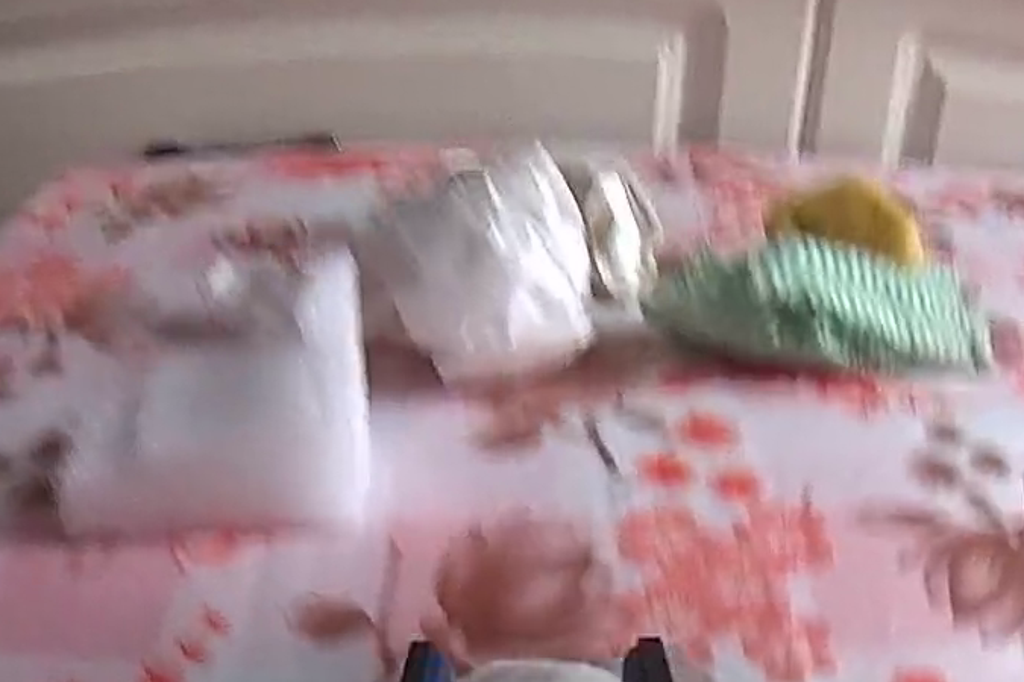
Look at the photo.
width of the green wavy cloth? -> 5 centimetres
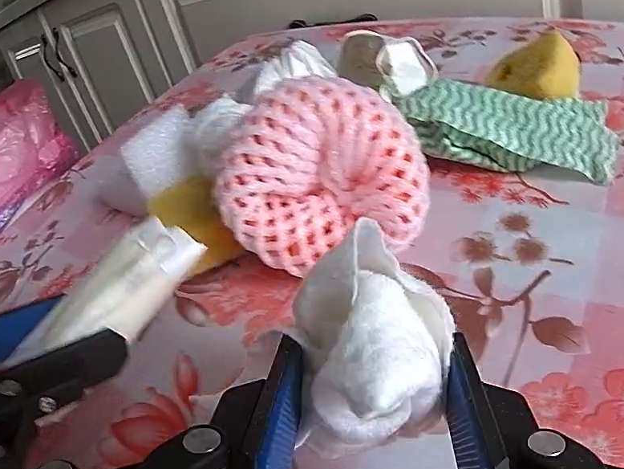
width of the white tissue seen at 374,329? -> 4 centimetres
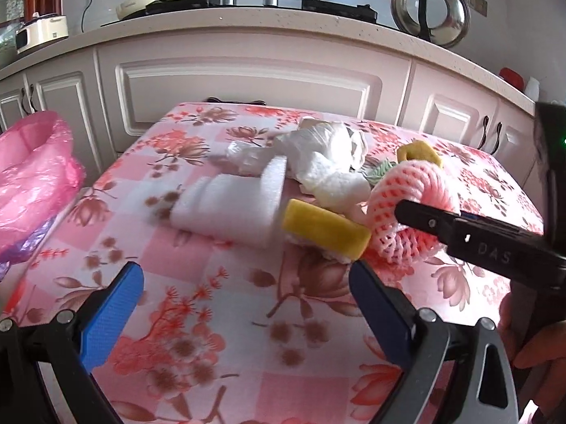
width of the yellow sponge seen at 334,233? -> 3 centimetres
